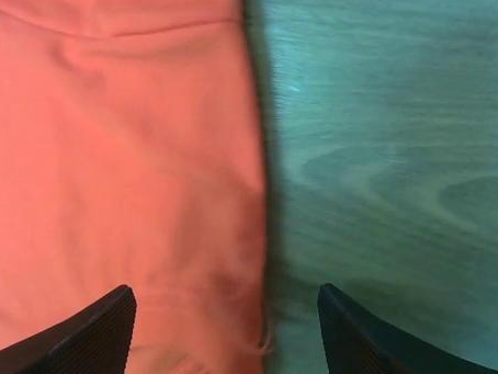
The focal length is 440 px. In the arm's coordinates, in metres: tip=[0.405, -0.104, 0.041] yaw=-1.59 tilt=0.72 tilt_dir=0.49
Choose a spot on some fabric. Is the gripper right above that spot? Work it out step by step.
Fabric: pixel (76, 154)
Where the gripper would land: (247, 276)
Error right in the image ≈ -0.083 m
Error up in the image ≈ 0.044 m
Image right, in the arm's axes = (cos(yaw), sin(yaw)) = (cos(-1.59), sin(-1.59)) = (-0.019, -1.000)
Image up, in the arm's axes = (-sin(yaw), cos(yaw)) = (1.000, -0.019)
Move = error right × image right + error up × image up = -0.083 × (-0.019, -1.000) + 0.044 × (1.000, -0.019) = (0.046, 0.082) m
Target = tip + move = (0.405, -0.104) + (0.046, 0.082) = (0.451, -0.022) m
Distance to move = √(0.046² + 0.082²) = 0.094 m
Lined up (within 0.02 m)? 0.094 ≥ 0.02, so no
